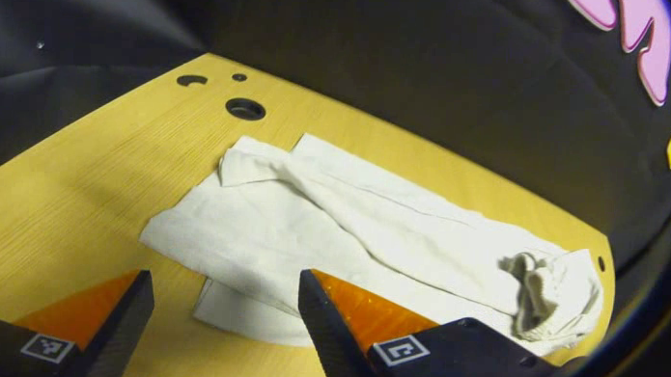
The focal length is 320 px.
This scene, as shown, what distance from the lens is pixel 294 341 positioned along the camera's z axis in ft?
0.660

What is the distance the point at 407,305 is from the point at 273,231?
0.147 m

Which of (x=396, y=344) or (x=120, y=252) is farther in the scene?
(x=120, y=252)

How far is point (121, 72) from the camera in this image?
15.39 inches

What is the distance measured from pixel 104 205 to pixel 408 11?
1.324ft

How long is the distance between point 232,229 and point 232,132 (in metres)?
0.147

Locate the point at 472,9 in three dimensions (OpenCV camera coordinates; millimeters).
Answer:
(189, -220, 289)

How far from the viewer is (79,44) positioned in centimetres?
31.5

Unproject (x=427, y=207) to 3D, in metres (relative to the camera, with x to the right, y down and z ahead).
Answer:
(0.112, 0.029, 0.364)

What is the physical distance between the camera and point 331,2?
1.062 ft

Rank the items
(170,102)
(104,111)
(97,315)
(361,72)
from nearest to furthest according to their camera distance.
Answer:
(97,315)
(104,111)
(170,102)
(361,72)

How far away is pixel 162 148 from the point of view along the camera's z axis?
0.890 feet

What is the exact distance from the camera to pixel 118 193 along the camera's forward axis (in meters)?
0.215

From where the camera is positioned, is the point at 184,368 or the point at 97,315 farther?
the point at 184,368

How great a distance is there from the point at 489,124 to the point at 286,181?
1.096 ft

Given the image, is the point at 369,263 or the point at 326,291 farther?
the point at 369,263

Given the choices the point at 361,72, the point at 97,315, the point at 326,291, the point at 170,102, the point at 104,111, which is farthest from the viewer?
the point at 361,72

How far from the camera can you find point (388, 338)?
10.1cm

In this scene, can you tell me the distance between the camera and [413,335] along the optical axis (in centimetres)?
9.6

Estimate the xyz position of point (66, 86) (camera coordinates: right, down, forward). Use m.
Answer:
(-0.448, -0.190, 0.347)

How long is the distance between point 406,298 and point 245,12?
1.448 ft

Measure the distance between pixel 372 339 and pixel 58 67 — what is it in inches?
23.07

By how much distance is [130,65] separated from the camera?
391 mm
